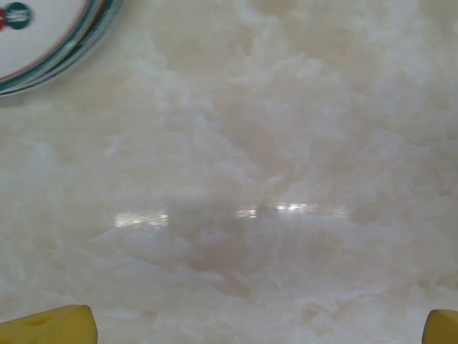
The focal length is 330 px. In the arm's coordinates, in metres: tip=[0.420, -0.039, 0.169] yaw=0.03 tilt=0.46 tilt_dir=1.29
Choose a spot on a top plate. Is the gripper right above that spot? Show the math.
Top plate: pixel (33, 29)
Spot straight below the gripper: (227, 246)
Offset right in the picture ≈ -0.122 m
Offset up in the picture ≈ 0.138 m
Picture right, in the arm's axes = (cos(yaw), sin(yaw)) = (cos(0.03), sin(0.03)) = (1.000, 0.030)
Picture up, in the arm's axes = (-sin(yaw), cos(yaw)) = (-0.030, 1.000)
Move = offset right · picture right + offset up · picture up = -0.122 · (1.000, 0.030) + 0.138 · (-0.030, 1.000) = (-0.126, 0.134) m
Target = tip + move = (0.420, -0.039) + (-0.126, 0.134) = (0.294, 0.095) m
Length of the move = √((-0.126)² + 0.134²) = 0.184 m
Lined up (within 0.02 m)? 0.184 ≥ 0.02, so no
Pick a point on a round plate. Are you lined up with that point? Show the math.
Round plate: pixel (91, 42)
Spot straight below the gripper: (227, 246)
Offset right in the picture ≈ -0.087 m
Offset up in the picture ≈ 0.131 m
Picture right, in the arm's axes = (cos(yaw), sin(yaw)) = (cos(0.03), sin(0.03)) = (1.000, 0.030)
Picture up, in the arm's axes = (-sin(yaw), cos(yaw)) = (-0.030, 1.000)
Move = offset right · picture right + offset up · picture up = -0.087 · (1.000, 0.030) + 0.131 · (-0.030, 1.000) = (-0.091, 0.128) m
Target = tip + move = (0.420, -0.039) + (-0.091, 0.128) = (0.329, 0.089) m
Length of the move = √((-0.091)² + 0.128²) = 0.157 m
Lined up (within 0.02 m)? 0.157 ≥ 0.02, so no
